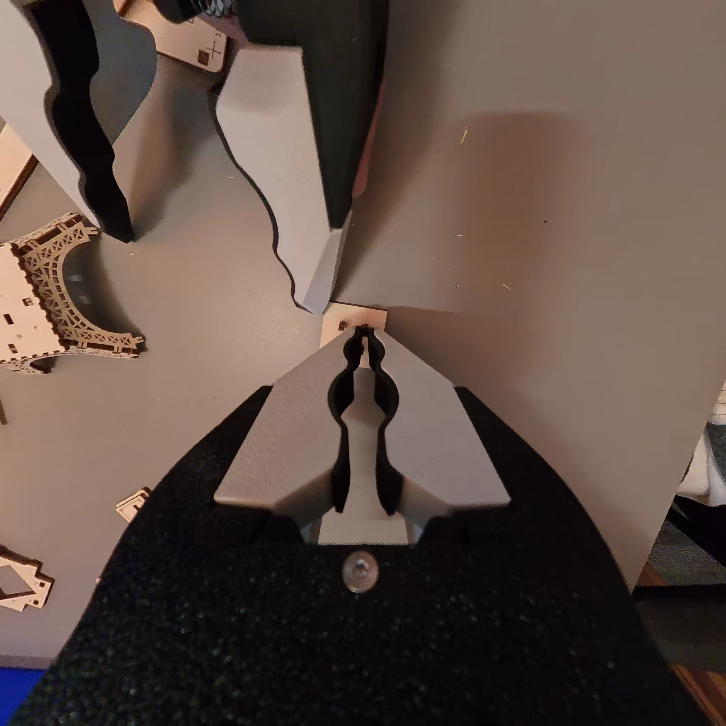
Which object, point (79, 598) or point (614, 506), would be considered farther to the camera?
point (79, 598)

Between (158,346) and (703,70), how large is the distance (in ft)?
0.89

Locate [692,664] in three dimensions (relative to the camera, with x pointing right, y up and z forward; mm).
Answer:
(287, -263, 265)

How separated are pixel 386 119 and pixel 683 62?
0.12m

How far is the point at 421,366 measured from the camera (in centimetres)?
10.5

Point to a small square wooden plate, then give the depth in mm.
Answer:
[354, 316], 155 mm

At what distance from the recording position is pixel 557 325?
0.502ft

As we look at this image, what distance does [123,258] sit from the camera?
152 millimetres

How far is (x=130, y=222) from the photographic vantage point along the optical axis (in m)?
0.14

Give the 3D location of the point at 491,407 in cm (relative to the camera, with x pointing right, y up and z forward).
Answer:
(7.1, -2.5, 16.9)

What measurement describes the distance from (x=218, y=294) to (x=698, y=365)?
24.8 cm

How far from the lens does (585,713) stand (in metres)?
0.04

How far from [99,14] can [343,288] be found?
0.11 m

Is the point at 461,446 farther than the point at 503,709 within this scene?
Yes

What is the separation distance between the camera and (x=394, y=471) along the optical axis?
0.07 m

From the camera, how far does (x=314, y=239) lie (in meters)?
0.10

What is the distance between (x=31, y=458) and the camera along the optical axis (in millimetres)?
193

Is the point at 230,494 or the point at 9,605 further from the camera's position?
the point at 9,605
